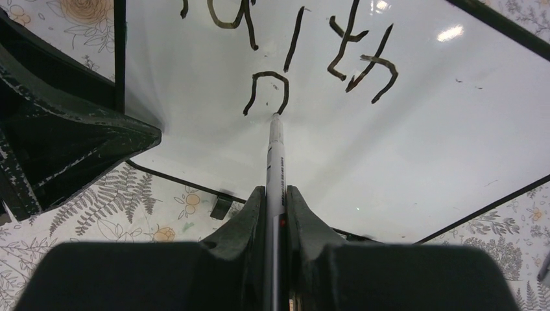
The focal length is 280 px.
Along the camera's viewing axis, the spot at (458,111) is 168 mm out.
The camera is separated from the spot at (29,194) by 127 mm.
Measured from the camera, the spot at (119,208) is 259 mm away.
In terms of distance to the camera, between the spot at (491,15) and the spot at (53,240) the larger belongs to the spot at (53,240).
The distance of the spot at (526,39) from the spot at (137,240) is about 316 mm.
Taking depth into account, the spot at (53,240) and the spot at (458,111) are 337 mm apart.
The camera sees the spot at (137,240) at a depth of 265 mm.
